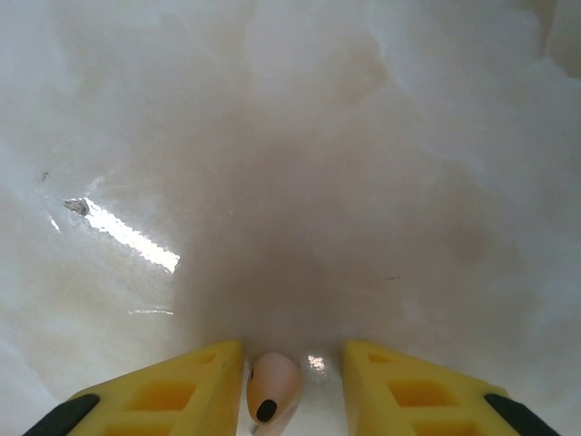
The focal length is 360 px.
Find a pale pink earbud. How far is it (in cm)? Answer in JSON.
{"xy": [272, 381], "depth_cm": 8.5}
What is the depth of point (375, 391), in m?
0.065
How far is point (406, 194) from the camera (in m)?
0.082
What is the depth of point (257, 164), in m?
0.080
